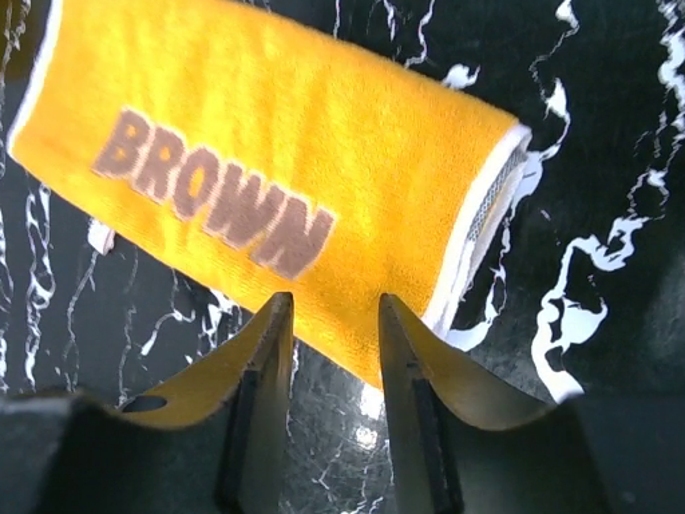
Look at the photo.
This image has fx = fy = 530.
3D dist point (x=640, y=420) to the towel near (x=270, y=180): 21.7 cm
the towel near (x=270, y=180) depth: 24.0 cm
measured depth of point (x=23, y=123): 28.2 cm
